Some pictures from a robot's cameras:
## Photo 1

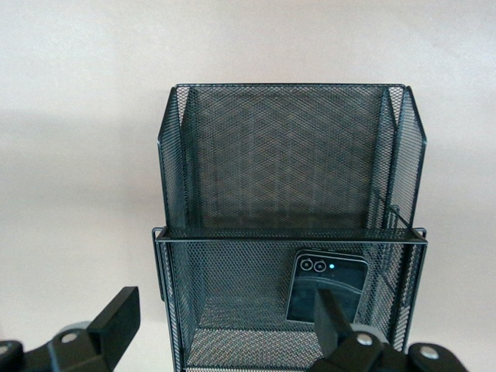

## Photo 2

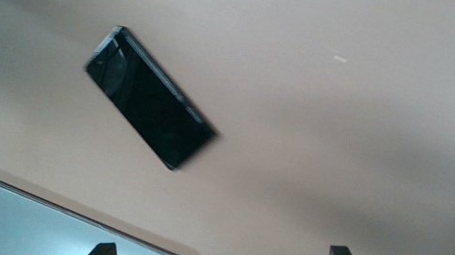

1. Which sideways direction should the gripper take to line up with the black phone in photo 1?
right
